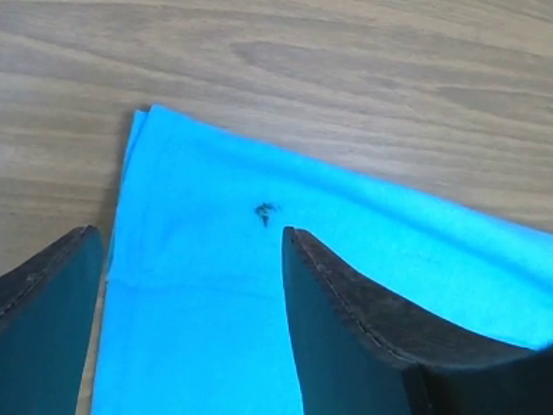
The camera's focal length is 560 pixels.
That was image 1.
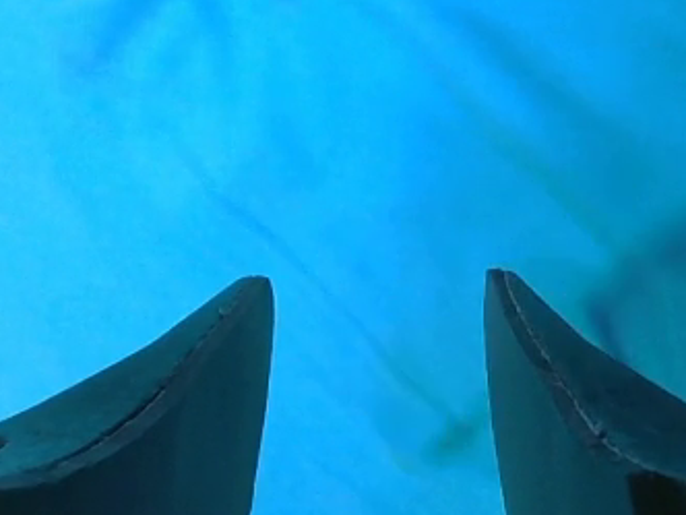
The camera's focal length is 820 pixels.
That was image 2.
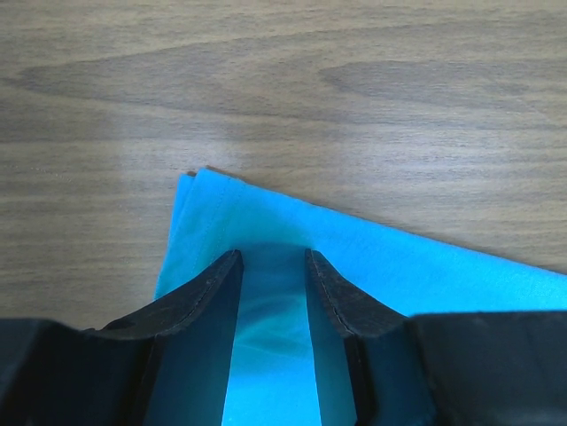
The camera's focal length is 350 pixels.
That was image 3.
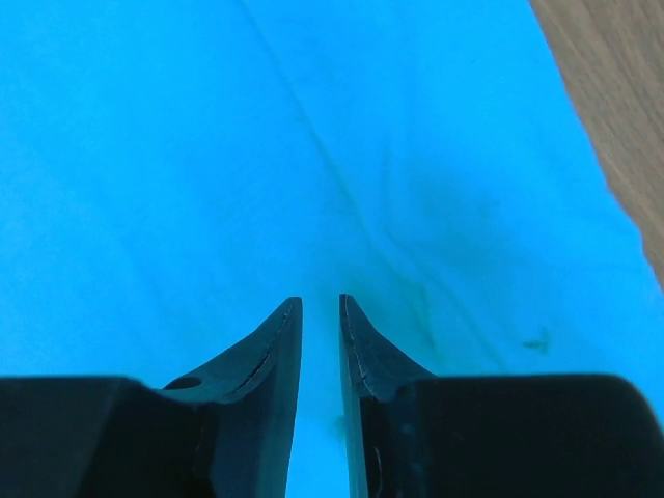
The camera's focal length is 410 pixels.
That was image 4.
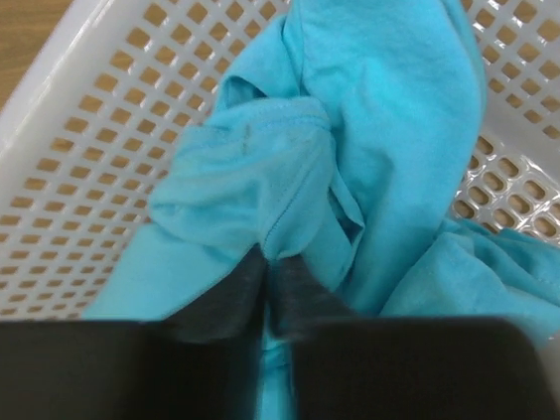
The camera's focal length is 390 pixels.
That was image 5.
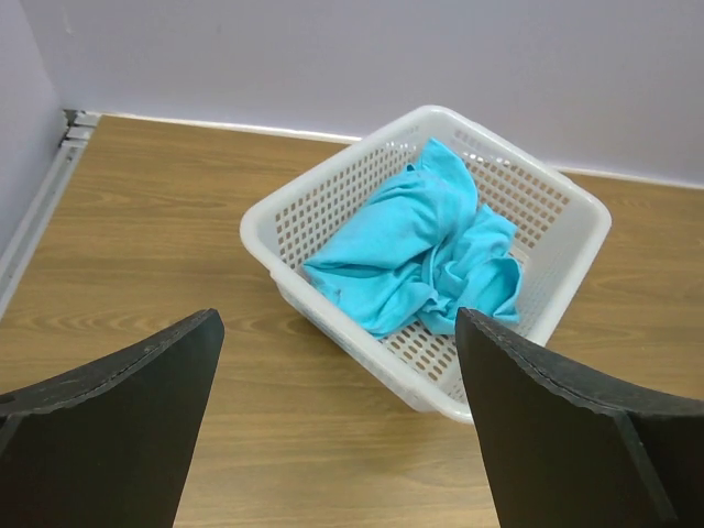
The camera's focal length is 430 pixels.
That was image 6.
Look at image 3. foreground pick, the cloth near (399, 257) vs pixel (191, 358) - Pixel (191, 358)
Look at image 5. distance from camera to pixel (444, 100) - 14.3 cm
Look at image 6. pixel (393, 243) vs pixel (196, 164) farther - Pixel (196, 164)
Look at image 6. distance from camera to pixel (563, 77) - 60.2 cm
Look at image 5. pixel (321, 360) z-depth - 3.2 cm
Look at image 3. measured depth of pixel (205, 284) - 10.2 cm
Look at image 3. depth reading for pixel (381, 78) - 14.2 cm
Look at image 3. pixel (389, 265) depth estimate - 15.8 cm
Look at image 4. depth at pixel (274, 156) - 16.9 cm
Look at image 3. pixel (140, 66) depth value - 13.5 cm
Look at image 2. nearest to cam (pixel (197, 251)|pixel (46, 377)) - Pixel (197, 251)
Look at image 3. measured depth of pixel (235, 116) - 14.1 cm
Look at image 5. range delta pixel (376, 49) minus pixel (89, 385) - 11.8 cm
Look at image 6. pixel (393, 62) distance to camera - 56.5 cm
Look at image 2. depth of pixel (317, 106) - 22.5 cm
